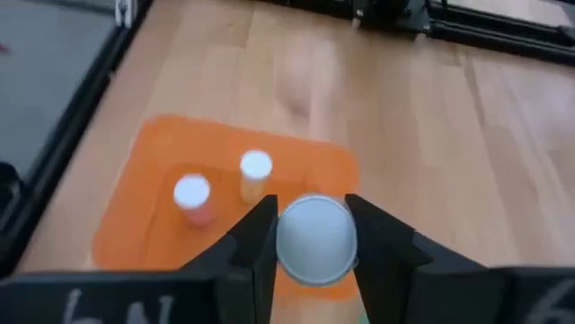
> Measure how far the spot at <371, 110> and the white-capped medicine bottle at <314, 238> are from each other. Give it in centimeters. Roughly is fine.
33 centimeters
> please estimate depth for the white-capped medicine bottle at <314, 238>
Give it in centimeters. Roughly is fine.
9 centimeters
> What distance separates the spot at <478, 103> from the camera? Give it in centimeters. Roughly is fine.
43 centimeters
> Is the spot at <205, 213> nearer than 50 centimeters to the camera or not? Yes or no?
Yes
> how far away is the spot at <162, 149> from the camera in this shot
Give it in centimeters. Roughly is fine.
28 centimeters
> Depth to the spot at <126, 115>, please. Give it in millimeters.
316 millimeters
